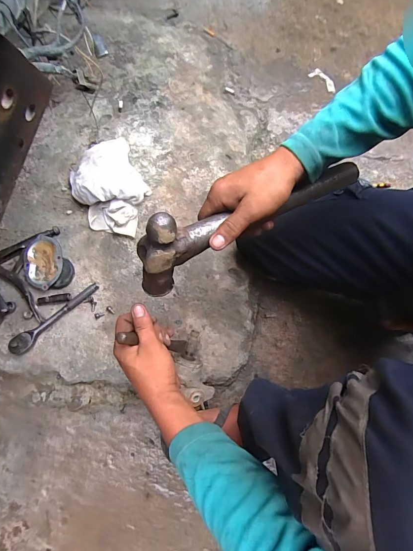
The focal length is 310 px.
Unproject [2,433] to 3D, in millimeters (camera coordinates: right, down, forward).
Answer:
(-391, 302, 561)

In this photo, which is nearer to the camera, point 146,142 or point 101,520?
point 101,520

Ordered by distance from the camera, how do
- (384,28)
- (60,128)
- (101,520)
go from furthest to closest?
(384,28) → (60,128) → (101,520)

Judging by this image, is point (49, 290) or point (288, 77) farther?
point (288, 77)

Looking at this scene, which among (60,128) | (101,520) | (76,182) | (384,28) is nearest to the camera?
(101,520)

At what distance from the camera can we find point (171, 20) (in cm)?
86.9

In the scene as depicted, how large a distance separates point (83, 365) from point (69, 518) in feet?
0.87

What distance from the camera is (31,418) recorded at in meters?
0.57

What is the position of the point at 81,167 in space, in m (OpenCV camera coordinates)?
(-0.265, -0.226, 0.630)

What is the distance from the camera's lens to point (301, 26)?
2.993ft

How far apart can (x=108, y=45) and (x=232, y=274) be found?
26.92 inches

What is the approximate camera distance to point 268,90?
836 millimetres

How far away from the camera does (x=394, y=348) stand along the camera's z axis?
657 millimetres

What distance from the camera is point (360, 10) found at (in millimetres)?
965

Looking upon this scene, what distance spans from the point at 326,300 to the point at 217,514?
0.47m

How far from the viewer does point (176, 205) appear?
2.222 feet

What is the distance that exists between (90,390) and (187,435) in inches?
13.49

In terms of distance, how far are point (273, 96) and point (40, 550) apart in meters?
1.11

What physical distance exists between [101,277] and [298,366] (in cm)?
44.3

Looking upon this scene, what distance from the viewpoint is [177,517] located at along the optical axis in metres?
0.54

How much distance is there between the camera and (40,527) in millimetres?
520

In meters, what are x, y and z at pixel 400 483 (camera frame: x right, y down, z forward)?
(0.089, 0.096, 0.146)

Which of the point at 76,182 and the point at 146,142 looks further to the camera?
the point at 146,142
